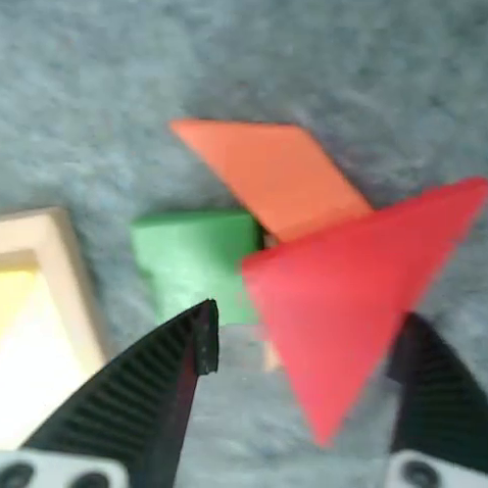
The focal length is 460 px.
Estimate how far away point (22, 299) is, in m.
0.147
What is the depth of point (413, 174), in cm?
12.8
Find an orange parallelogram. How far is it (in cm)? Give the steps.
Pixel: (267, 172)
Edges: (238, 198), (307, 133)
Span in pixels = sqrt((307 - 238)^2 + (198 - 133)^2) = 95 px
Actual span ≈ 2.5 cm
Distance from the camera = focal length * actual span / span in pixels = 460 * 2.5 / 95 = 12.1 cm
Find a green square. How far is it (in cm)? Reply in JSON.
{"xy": [186, 259], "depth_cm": 13.5}
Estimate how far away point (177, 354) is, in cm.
10.3
